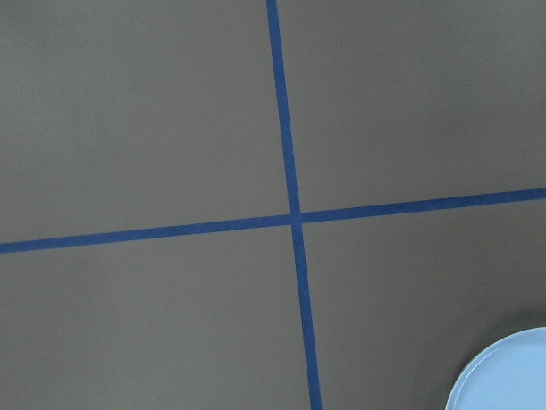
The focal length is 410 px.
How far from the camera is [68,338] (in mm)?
396

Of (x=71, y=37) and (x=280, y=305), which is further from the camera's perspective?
(x=71, y=37)

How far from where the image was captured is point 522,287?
1.174 feet

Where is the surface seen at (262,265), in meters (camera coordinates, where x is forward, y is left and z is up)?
(0.381, 0.010, -0.056)

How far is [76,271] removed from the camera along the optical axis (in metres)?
0.398

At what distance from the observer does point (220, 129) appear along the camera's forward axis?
389 mm

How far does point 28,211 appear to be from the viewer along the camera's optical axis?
404 millimetres

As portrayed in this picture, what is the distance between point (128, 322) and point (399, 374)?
25.2 centimetres

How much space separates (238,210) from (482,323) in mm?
237

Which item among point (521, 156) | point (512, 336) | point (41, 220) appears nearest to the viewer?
point (512, 336)

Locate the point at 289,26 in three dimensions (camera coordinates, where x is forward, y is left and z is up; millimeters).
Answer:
(387, -15, 167)

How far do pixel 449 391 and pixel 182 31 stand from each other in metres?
0.408

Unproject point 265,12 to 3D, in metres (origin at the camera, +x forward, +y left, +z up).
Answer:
(0.390, 0.007, 0.181)

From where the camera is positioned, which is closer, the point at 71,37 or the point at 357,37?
the point at 357,37

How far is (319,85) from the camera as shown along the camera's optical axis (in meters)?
0.382

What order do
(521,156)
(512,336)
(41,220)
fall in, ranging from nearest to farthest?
(512,336) < (521,156) < (41,220)

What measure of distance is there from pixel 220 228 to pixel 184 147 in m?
0.083

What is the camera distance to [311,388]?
372 millimetres

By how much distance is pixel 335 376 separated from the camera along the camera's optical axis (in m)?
0.370

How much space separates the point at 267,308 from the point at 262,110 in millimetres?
183

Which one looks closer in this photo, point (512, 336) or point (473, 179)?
point (512, 336)

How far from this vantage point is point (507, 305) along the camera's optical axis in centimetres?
35.8

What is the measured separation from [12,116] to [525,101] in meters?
0.483
